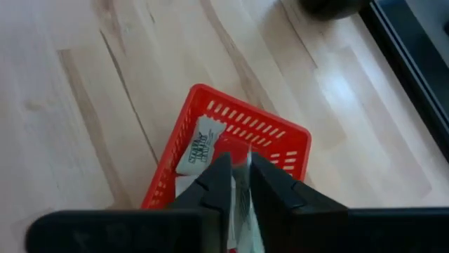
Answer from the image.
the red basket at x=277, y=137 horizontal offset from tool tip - 39 millimeters to the right.
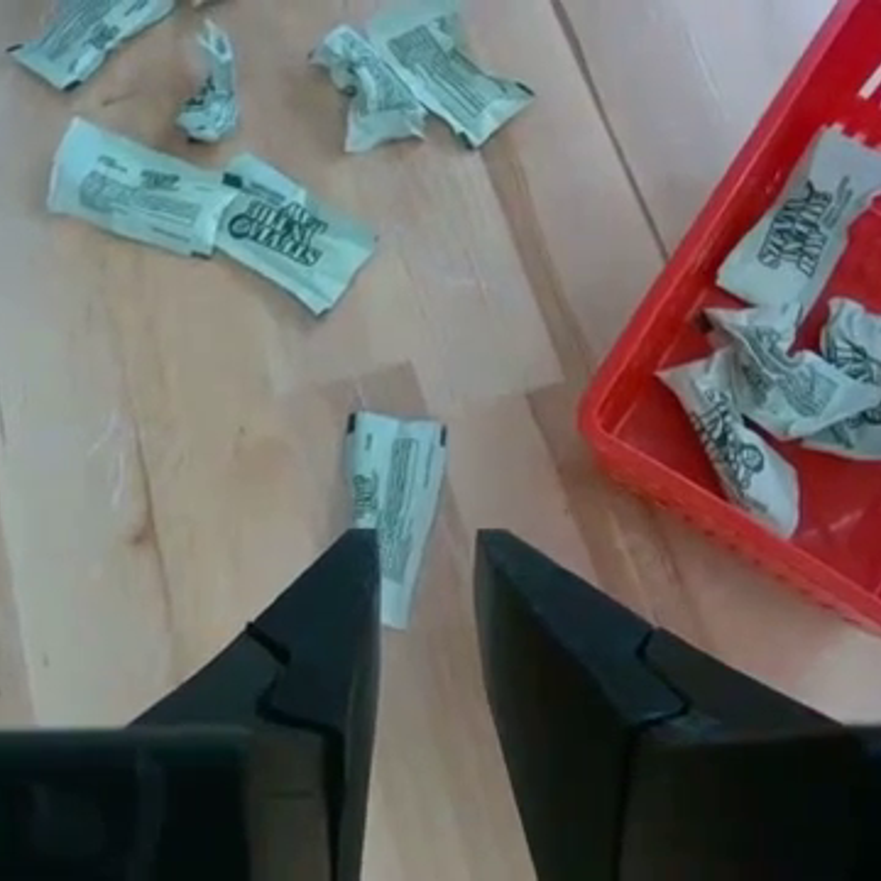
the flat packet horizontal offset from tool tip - 4 millimeters to the left.
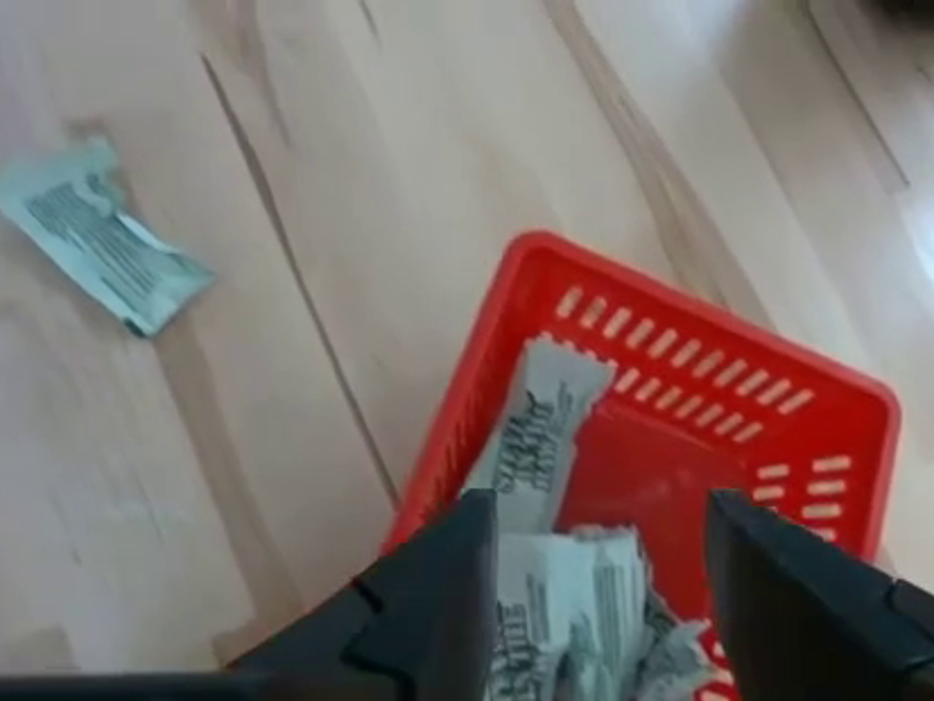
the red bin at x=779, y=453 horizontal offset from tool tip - 58 millimeters to the right.
